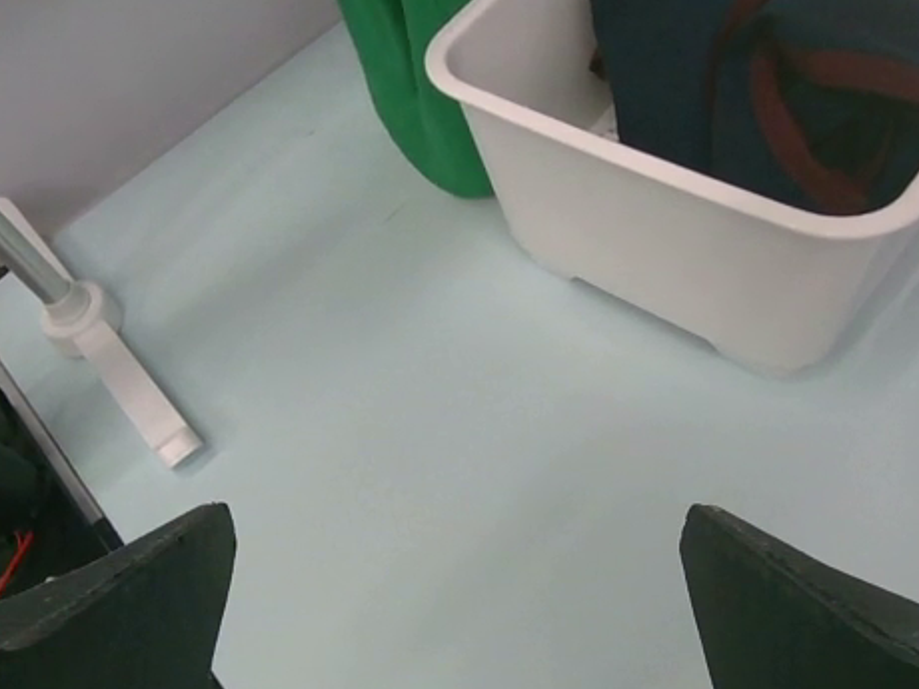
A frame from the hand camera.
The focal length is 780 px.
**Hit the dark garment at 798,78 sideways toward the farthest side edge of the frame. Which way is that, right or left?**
left

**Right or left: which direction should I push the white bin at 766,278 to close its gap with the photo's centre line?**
left

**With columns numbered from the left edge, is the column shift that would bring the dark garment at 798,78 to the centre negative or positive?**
negative

